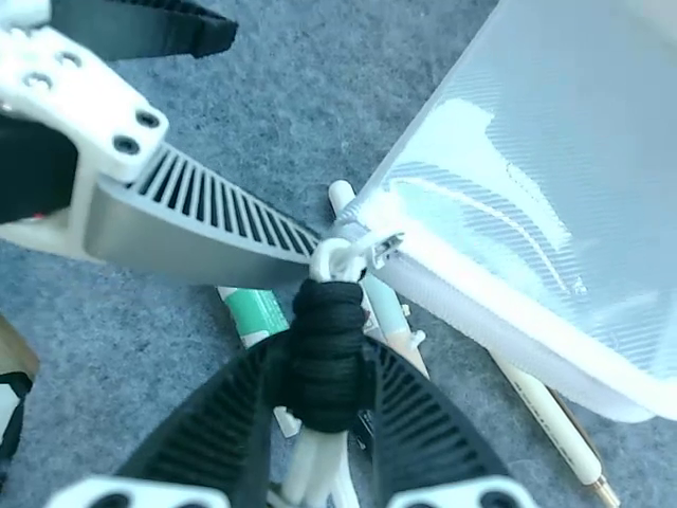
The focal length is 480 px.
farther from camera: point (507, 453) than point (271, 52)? No.
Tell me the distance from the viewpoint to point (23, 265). 20.2 centimetres.
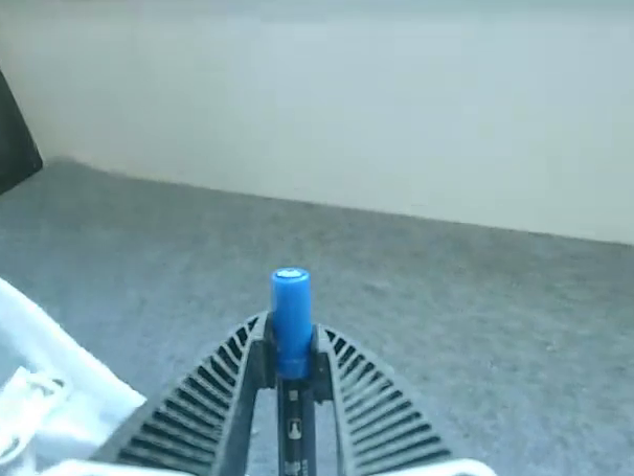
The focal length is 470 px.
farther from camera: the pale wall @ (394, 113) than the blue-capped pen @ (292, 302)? Yes.
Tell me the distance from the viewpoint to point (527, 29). 39.2 centimetres.
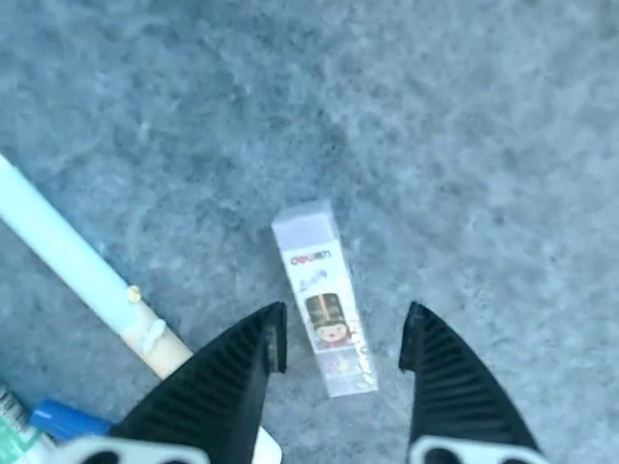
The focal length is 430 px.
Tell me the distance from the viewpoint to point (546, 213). 12.8 centimetres.
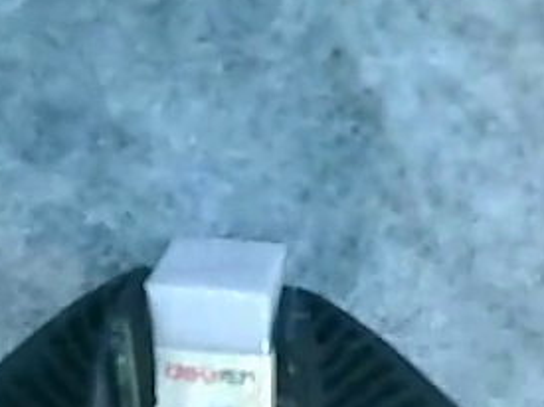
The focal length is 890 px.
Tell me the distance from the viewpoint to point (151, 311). 11.1 centimetres.
